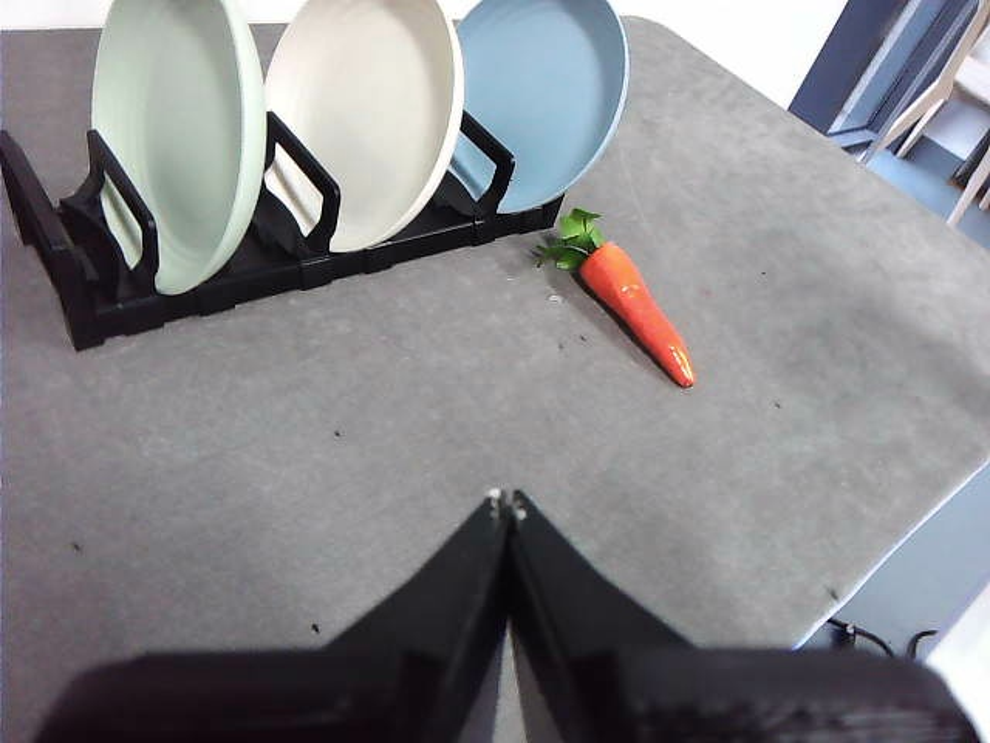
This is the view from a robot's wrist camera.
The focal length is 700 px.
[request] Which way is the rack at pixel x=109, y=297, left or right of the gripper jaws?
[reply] Left!
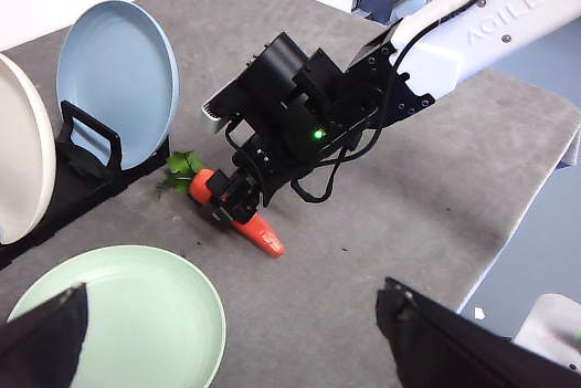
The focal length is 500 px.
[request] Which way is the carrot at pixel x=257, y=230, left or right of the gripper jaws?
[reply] Right!
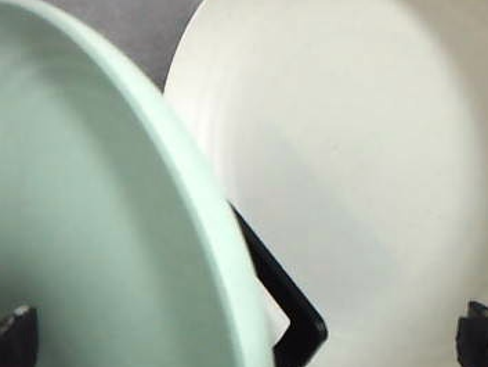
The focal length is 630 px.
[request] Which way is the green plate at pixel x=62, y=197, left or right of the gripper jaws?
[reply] Left!
